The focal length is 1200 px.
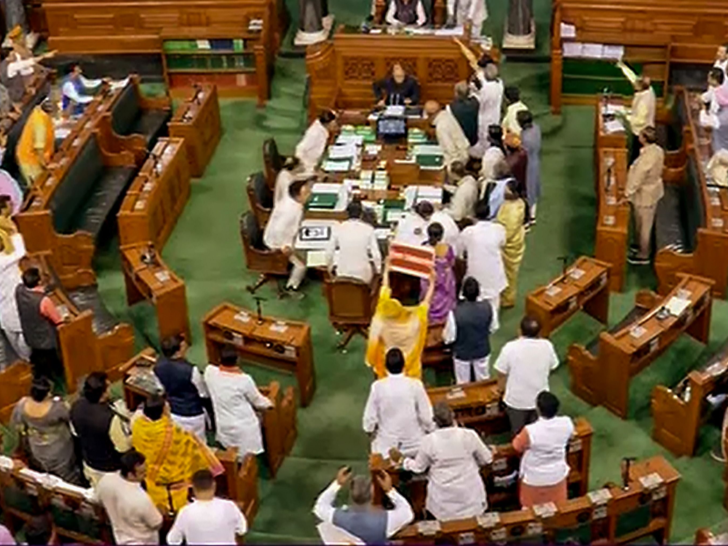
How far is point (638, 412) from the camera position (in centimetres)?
988

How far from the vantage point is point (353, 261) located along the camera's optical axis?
1042 centimetres

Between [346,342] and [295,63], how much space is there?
6280mm

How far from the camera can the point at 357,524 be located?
6.78 meters

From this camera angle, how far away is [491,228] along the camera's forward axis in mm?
9945

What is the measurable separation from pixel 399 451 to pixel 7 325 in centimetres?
386

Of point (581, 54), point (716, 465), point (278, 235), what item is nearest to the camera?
point (716, 465)

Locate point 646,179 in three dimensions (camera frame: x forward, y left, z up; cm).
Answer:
(1129, -268, 89)

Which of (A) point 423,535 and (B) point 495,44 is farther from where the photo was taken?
(B) point 495,44

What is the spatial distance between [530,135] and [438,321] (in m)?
2.62

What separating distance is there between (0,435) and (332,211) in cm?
403

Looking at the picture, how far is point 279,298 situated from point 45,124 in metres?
3.06

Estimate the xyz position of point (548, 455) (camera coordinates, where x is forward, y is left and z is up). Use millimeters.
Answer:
(7798, -1203, -1195)

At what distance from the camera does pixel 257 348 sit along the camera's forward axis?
10014 mm

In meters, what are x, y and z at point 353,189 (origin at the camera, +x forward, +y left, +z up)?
(12.08, 0.11, 0.84)

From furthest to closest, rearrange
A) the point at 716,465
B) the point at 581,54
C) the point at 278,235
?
the point at 581,54 > the point at 278,235 > the point at 716,465

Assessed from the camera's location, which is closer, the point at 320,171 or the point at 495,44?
the point at 320,171

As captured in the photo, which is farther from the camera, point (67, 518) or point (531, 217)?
point (531, 217)

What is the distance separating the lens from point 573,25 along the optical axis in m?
14.7

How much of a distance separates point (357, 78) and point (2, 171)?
4472 mm

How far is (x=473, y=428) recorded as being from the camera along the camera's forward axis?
30.2ft

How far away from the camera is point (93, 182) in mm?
12891

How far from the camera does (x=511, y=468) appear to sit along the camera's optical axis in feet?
27.2
